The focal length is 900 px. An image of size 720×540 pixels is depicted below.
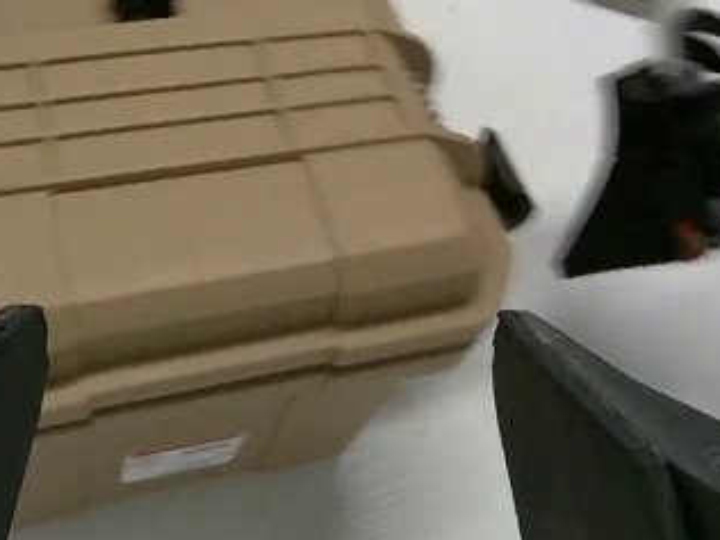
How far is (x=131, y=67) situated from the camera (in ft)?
1.067

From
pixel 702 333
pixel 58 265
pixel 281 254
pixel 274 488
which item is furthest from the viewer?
pixel 702 333

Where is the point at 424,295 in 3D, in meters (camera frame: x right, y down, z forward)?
(0.022, 0.009, 0.320)

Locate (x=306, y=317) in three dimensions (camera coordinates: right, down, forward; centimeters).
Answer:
(-1.9, 1.6, 31.0)

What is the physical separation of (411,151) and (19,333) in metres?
0.219

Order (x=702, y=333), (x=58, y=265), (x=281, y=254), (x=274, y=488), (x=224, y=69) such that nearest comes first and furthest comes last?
(x=58, y=265)
(x=281, y=254)
(x=224, y=69)
(x=274, y=488)
(x=702, y=333)

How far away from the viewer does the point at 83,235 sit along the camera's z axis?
0.935ft

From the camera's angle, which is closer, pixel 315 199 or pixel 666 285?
pixel 315 199

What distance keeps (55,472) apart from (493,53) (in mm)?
495

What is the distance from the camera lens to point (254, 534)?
1.526 feet

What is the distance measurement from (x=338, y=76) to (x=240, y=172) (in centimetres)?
6.2

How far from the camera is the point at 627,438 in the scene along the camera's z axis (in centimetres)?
9.3

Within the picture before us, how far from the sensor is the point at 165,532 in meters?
0.453

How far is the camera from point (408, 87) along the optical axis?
0.351 meters

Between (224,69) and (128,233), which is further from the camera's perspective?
(224,69)

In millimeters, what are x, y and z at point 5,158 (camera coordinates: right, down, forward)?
(-119, -37, 292)

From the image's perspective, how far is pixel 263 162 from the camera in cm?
31.7

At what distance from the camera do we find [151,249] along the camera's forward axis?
0.290 meters

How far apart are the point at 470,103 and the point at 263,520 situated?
0.354 m

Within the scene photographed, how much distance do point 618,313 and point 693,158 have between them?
18.3cm

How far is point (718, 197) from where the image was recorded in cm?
44.0

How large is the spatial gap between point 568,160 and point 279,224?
41.2 centimetres

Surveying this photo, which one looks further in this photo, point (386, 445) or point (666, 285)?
point (666, 285)
